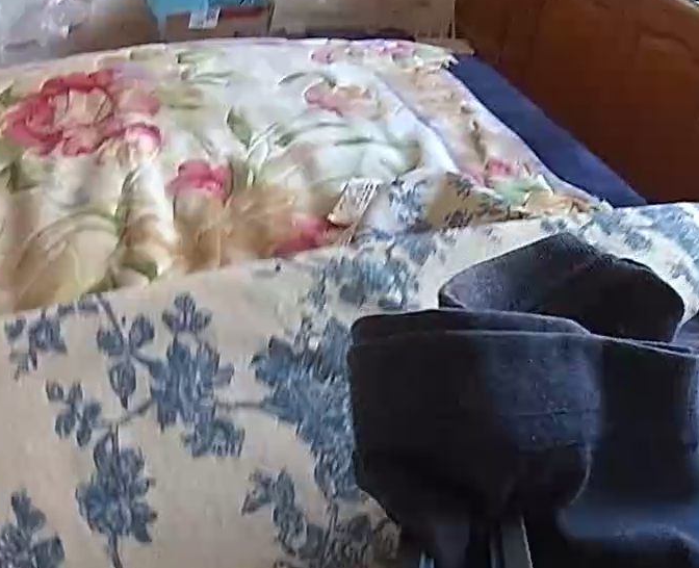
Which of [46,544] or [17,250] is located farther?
[17,250]

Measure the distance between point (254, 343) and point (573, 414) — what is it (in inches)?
4.99

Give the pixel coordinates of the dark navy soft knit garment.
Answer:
(677, 446)

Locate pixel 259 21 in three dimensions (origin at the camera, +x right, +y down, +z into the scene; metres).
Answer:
(-0.259, -0.699, 1.593)

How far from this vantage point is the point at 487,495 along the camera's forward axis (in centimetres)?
11.2

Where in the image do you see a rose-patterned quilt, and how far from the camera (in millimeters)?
[74,176], 761 millimeters

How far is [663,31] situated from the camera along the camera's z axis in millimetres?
1297

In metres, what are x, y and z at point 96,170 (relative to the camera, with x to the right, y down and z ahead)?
(-0.332, -0.153, 0.777)

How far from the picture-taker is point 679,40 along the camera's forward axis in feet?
4.131

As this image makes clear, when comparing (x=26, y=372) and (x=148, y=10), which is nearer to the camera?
(x=26, y=372)

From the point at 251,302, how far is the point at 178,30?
1.528 m

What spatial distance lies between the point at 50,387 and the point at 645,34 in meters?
1.542

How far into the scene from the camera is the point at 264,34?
1612 millimetres

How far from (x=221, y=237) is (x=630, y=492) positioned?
0.615 m

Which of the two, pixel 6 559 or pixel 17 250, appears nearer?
pixel 6 559

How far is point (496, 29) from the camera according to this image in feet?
6.113

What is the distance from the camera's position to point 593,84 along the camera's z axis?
5.071 feet

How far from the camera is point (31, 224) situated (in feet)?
2.227

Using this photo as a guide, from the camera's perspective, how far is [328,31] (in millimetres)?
1866
